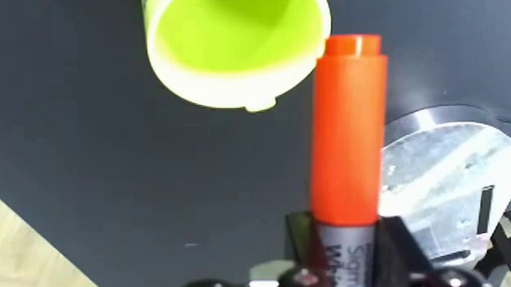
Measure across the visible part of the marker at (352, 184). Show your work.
Real size ~ 1.8 cm
Opposite edges: (310, 183), (380, 186)
Apparent size = sqrt((380 - 310)**2 + (186 - 183)**2) = 70 px
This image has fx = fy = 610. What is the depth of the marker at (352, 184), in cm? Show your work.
Distance from the camera = focal length * real size / apparent size = 610 * 1.8 / 70 = 15.7 cm
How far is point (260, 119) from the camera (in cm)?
46.6
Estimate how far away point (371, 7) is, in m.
0.396
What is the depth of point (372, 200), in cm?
16.1
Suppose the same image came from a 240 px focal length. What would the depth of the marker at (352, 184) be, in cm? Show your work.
Distance from the camera = focal length * real size / apparent size = 240 * 1.8 / 70 = 6.2 cm
